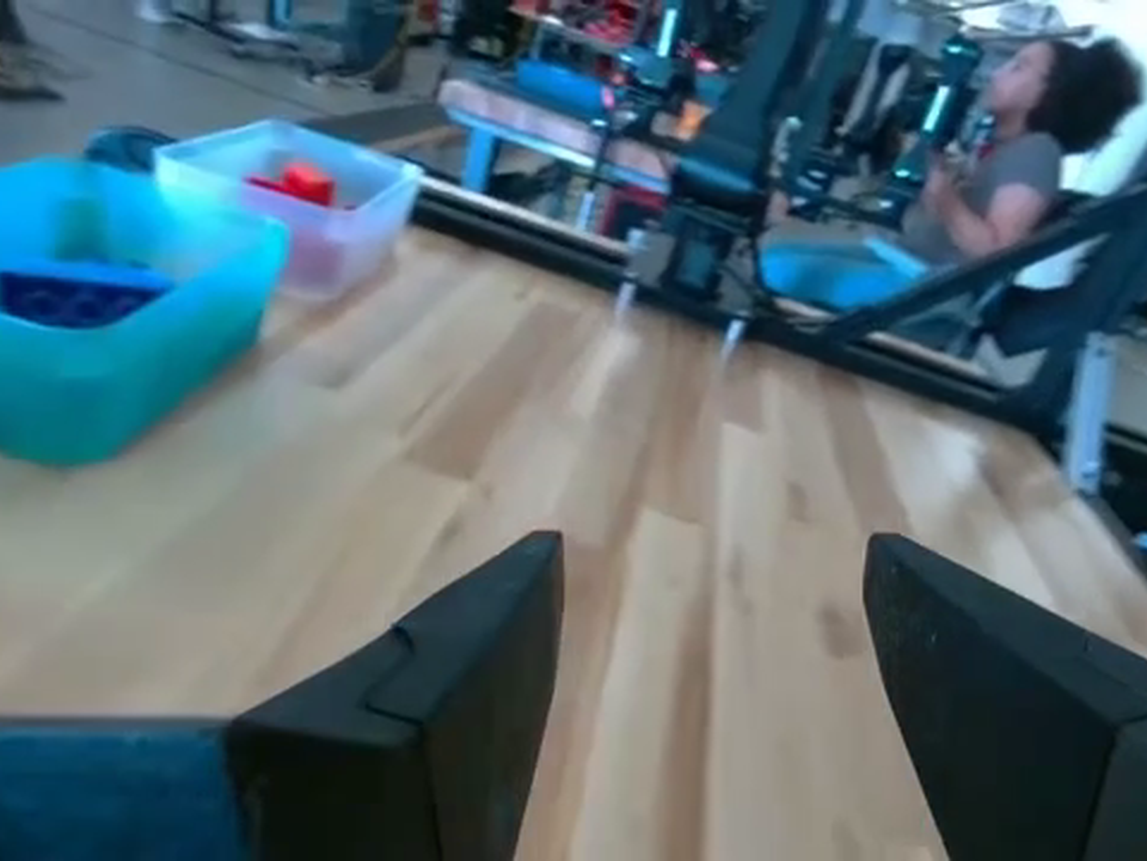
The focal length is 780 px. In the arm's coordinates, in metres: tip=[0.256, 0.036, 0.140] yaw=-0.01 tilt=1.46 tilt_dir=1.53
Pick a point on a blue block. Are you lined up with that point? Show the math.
Blue block: pixel (70, 295)
Where the gripper would land if it went straight down: below the image
Gap right in the image: about -0.248 m
Gap up in the image: about 0.239 m
Image right, in the arm's axes = (cos(yaw), sin(yaw)) = (cos(-0.01), sin(-0.01)) = (1.000, -0.010)
Image up, in the arm's axes = (-sin(yaw), cos(yaw)) = (0.010, 1.000)
Move = gap right * image right + gap up * image up = -0.248 * (1.000, -0.010) + 0.239 * (0.010, 1.000) = (-0.246, 0.241) m
Target = tip + move = (0.256, 0.036) + (-0.246, 0.241) = (0.010, 0.277) m
Length of the move = sqrt((-0.246)^2 + 0.241^2) = 0.344 m
Lined up (within 0.02 m)? 0.344 >= 0.02, so no
